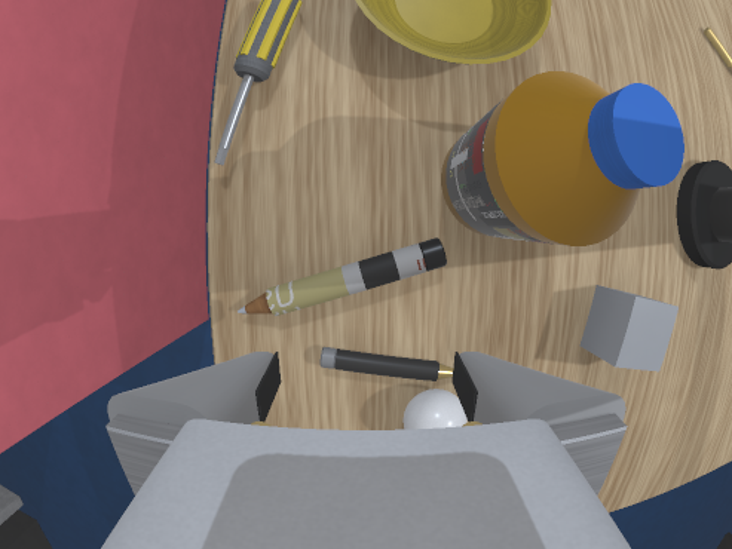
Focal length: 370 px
Range to the bottle at <561, 160>, in metres? Answer in JSON.
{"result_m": 0.101}
Range to the marker at <383, 365>, in metres? Answer in JSON.
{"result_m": 0.220}
Range to the point at <397, 12>, in metres? Answer in JSON.
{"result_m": 0.197}
Range to the screwdriver at <260, 51>, in metres? Answer in JSON.
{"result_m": 0.184}
Range to the ball at <434, 411>, in metres? Answer in JSON.
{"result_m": 0.202}
Range to the block at <628, 330>, in metres? Answer in JSON.
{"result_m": 0.185}
What's the z-distance of the point at <566, 257> from the camera, in metres? Answer in JSON.
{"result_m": 0.224}
